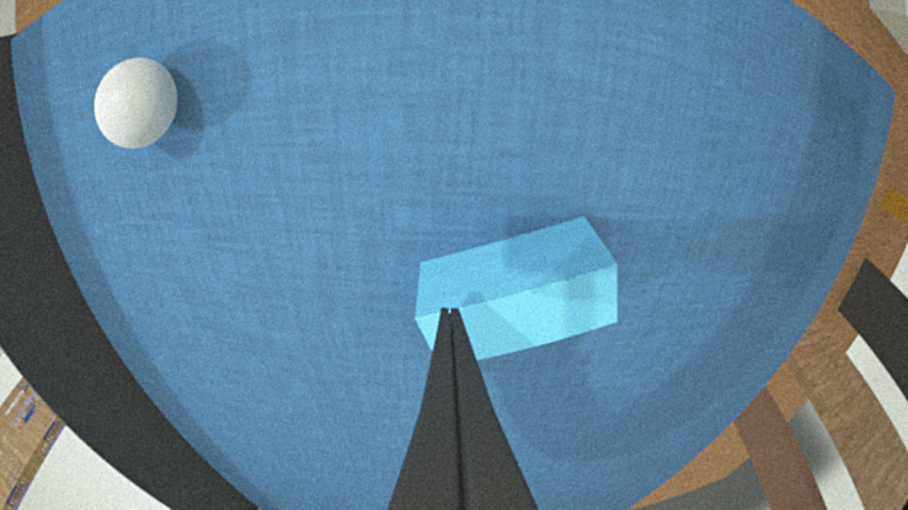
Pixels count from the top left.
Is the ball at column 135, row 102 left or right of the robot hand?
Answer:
left
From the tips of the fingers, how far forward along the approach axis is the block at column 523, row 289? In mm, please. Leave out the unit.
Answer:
32
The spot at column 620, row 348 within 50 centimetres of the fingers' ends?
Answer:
yes
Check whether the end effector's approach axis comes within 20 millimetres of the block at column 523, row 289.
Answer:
no
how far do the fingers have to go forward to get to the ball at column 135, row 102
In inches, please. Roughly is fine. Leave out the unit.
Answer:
2
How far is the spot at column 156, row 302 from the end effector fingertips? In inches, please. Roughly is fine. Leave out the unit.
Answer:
12
